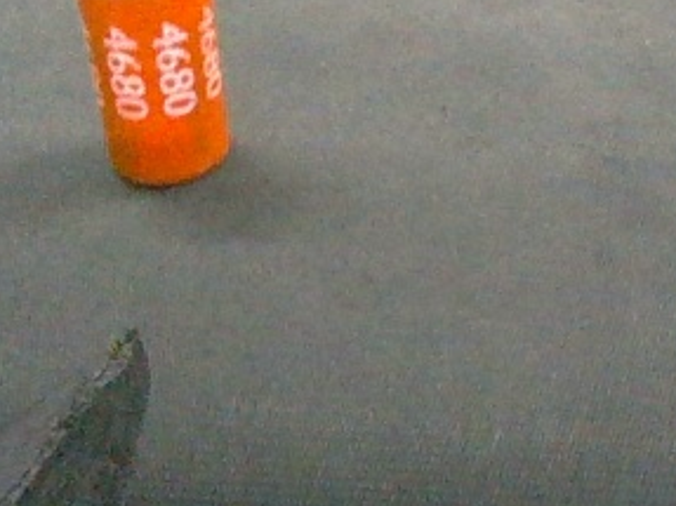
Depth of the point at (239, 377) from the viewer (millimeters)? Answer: Roughly 281 mm from the viewpoint.
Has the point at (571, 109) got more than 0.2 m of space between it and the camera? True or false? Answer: True.
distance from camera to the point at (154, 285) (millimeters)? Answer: Estimated at 313 mm.
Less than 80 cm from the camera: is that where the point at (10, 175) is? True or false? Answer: True.
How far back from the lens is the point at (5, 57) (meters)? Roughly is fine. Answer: 0.46 m or so.
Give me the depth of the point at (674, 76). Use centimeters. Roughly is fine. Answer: About 43 cm.
